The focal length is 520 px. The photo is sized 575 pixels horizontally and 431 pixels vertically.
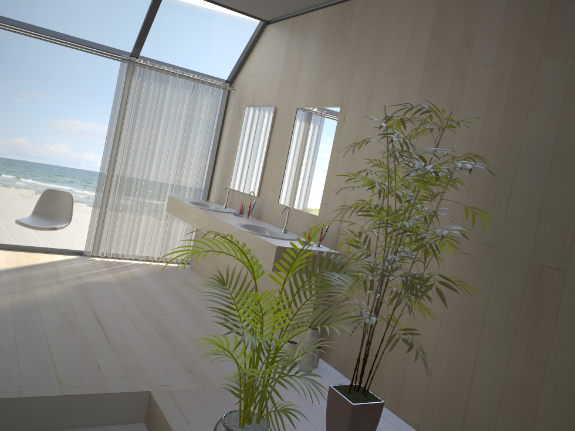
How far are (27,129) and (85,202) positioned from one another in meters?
2.52

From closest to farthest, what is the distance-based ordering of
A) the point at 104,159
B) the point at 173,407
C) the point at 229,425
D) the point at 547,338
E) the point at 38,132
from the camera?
the point at 229,425 < the point at 547,338 < the point at 173,407 < the point at 104,159 < the point at 38,132

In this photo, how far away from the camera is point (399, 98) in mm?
3431

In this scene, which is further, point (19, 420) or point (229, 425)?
point (19, 420)

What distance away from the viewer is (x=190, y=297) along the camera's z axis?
15.4 feet

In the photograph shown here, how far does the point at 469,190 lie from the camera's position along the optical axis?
113 inches

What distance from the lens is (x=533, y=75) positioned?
8.52 ft

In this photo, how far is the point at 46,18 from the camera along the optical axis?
13.7m

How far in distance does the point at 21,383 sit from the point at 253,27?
14395 millimetres

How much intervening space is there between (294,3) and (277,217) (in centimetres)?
191

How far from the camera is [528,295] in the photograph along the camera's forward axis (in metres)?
2.50

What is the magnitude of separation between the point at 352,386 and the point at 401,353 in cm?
66

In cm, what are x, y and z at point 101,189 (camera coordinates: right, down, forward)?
(-188, -26, 526)

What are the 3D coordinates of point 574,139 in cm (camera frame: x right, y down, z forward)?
(133, -35, 238)

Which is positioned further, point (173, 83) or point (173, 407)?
point (173, 83)

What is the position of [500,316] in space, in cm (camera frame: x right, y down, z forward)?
(106, 50, 262)

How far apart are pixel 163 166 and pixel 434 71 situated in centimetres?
327

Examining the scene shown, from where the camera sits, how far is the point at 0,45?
13.3 metres

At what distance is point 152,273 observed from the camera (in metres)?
5.27

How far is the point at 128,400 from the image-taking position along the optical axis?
9.04 ft

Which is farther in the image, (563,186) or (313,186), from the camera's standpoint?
(313,186)

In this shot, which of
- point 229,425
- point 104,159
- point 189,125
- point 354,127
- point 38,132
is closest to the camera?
point 229,425

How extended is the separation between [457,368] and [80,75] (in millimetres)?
14132
